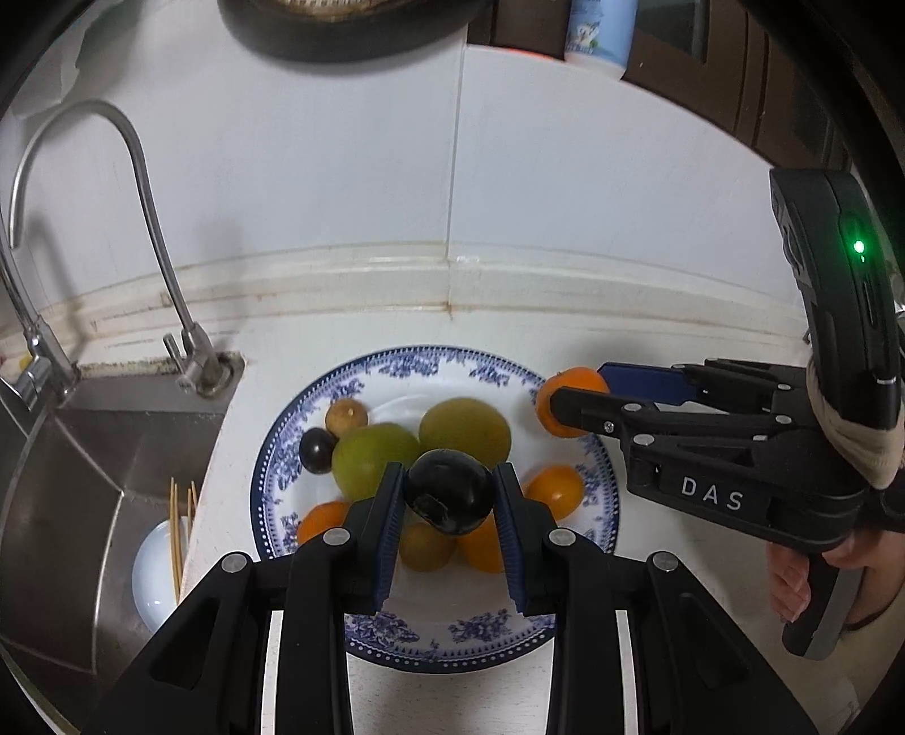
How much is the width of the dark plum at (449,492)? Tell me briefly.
Best guess: 3.0 cm.
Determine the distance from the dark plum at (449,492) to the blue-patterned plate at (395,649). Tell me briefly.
Best guess: 9.2 cm.
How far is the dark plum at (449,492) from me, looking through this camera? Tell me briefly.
Maybe 10.6 cm.
